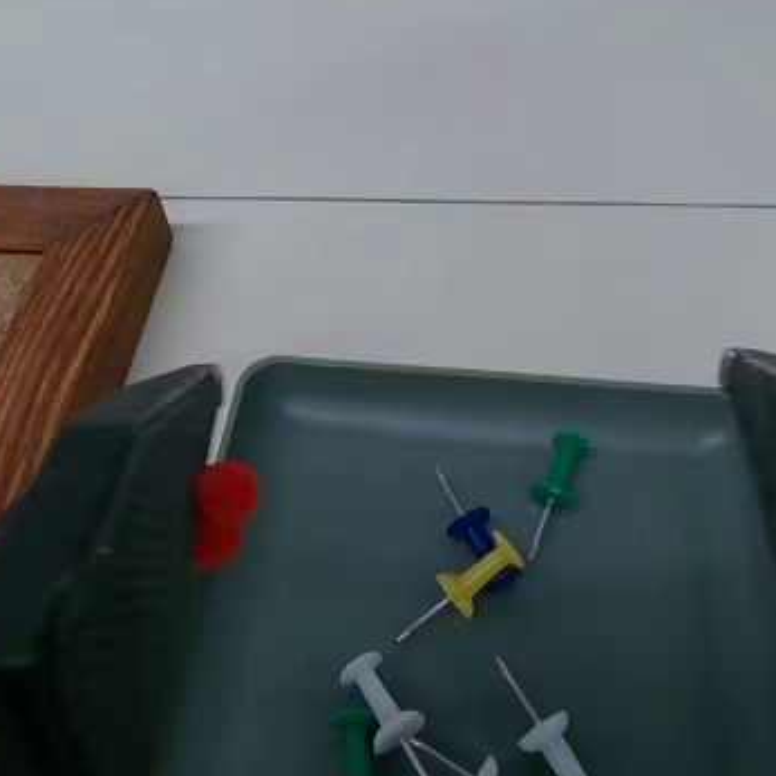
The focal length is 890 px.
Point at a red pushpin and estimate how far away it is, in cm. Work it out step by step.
Pixel: (224, 508)
Edges: (224, 565), (227, 460)
Size in the image = √((227 - 224)² + (565 - 460)²) = 105 px
True size ≈ 1.1 cm
Depth = focal length · true size / size in the image = 890 · 1.1 / 105 = 9.3 cm
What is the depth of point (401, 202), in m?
0.21
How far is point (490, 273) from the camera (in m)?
0.20
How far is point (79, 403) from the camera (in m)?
0.16
